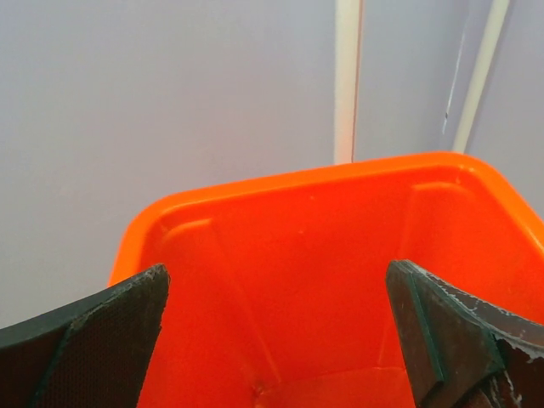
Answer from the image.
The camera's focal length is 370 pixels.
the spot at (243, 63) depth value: 0.484 m.
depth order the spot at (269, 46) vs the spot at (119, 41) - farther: The spot at (269, 46).
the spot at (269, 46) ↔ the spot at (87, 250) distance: 0.370 m.
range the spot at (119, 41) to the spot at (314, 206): 0.284 m.
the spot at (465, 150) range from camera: 0.757 m.
